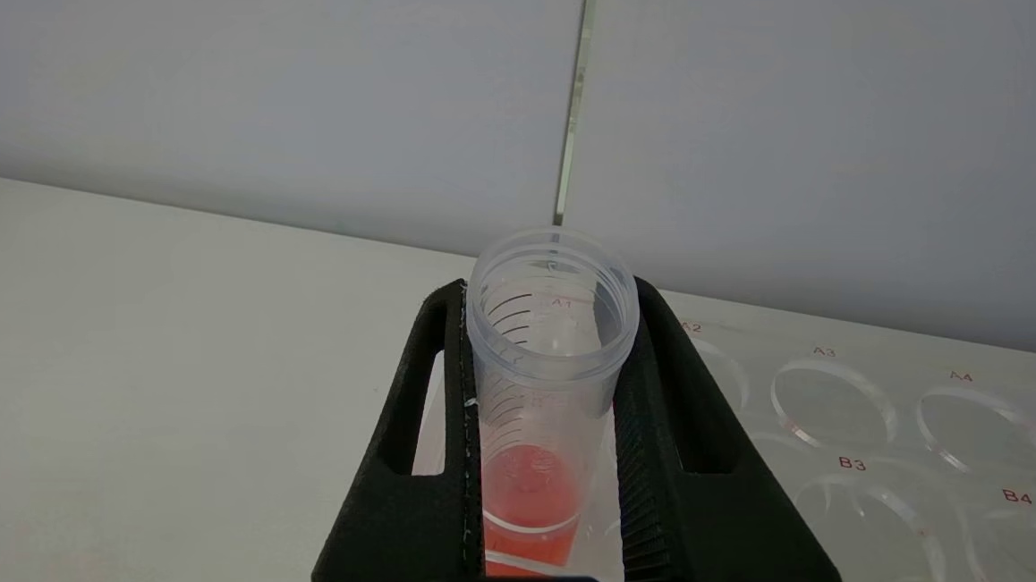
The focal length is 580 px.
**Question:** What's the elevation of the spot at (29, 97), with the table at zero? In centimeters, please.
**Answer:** It's 5 cm up.

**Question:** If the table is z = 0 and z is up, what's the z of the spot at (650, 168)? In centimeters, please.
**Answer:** Its height is 5 cm.

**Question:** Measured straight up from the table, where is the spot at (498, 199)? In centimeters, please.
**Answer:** Its height is 3 cm.

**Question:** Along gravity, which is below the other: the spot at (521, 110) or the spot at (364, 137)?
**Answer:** It's the spot at (364, 137).

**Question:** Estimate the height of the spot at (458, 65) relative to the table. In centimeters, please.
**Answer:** It's 9 cm up.

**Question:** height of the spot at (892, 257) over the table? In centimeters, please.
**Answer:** It's 3 cm up.

